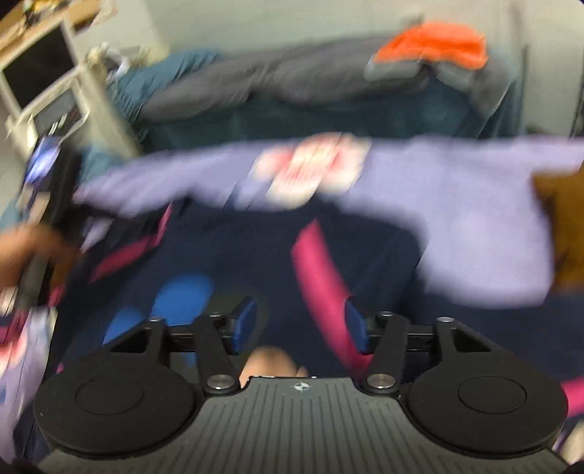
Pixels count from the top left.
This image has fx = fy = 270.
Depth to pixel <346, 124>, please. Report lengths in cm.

Maybe 64.3 cm.

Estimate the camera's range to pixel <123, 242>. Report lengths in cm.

About 30.4 cm from the camera.

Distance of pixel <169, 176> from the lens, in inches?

Maybe 15.6 in.

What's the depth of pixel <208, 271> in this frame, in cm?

About 24.7 cm from the camera.

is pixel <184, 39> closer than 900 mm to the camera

no

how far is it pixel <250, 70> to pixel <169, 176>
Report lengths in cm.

That's roughly 63.5 cm.

